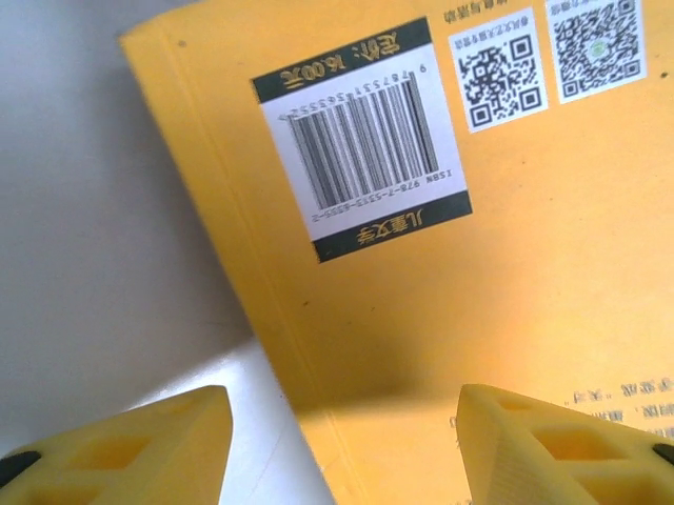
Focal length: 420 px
> Give the 3D distance separating the spot at (478, 203) and the spot at (438, 119). (Unit: mm) A rough figure will do.
18
> How far away does the spot at (447, 441) sit from the point where this was shot (mm)? A rough figure will do.
102
> the depth at the spot at (438, 119) (mm)? A rough figure will do.
77
